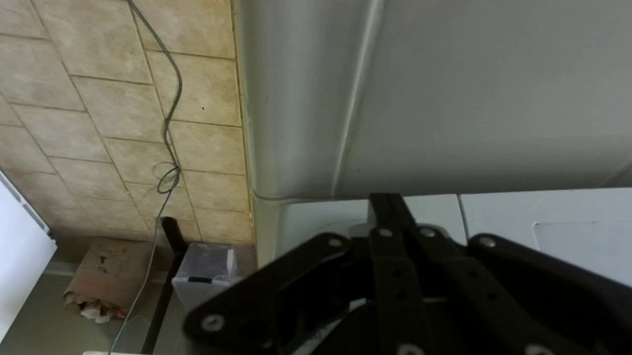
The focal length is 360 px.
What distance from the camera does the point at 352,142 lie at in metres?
0.184

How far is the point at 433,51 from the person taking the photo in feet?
0.479

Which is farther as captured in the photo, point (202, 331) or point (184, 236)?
point (184, 236)

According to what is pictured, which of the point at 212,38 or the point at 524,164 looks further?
the point at 212,38

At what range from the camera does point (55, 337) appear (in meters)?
1.996

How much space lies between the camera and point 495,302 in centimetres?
8.5

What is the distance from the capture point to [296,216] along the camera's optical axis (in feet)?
0.615

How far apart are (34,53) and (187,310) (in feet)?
5.114

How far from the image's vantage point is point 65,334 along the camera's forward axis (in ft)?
6.598

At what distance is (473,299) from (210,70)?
51.86 inches

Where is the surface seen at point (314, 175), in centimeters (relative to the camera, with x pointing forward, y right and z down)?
(20.3, -0.2, -0.2)

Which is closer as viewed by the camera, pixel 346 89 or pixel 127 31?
pixel 346 89

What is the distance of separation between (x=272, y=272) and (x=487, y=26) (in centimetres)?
12.0

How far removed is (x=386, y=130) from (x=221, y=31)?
1.125 metres

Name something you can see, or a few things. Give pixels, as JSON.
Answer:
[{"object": "push button", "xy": [359, 230]}]

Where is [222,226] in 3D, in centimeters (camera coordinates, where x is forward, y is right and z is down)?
(204.2, -53.9, 26.6)

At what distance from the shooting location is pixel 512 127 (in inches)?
6.93

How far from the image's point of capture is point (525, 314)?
0.079 m
